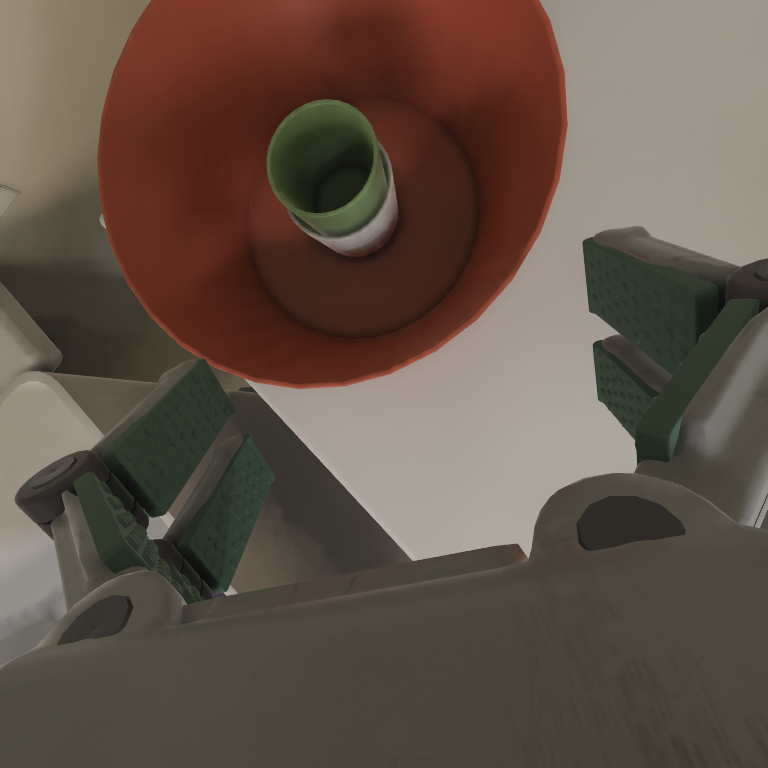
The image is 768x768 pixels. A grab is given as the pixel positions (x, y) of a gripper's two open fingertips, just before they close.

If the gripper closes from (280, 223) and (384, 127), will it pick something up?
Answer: Yes

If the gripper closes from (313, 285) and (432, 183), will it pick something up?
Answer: No

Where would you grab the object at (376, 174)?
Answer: [[278, 232], [403, 141]]

